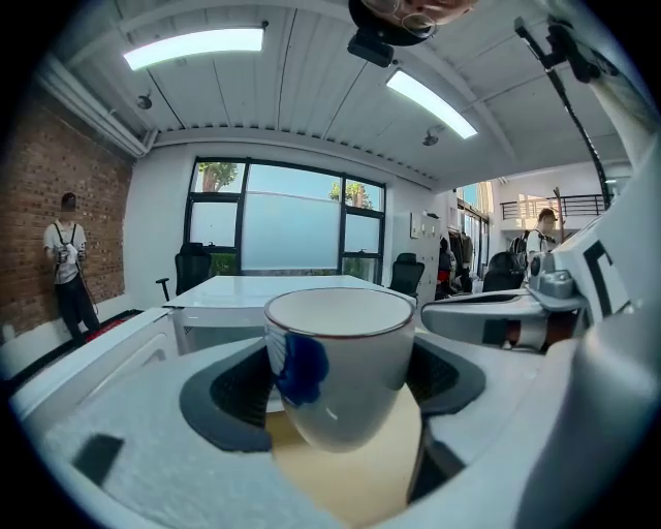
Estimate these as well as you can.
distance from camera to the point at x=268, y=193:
214.3 centimetres.
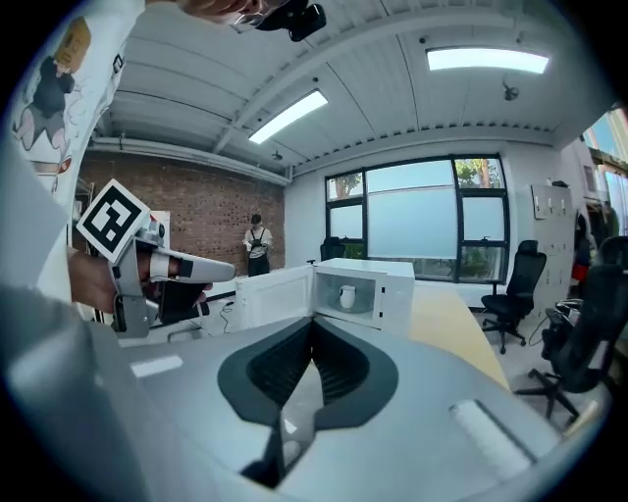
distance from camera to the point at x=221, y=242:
252.7 centimetres.
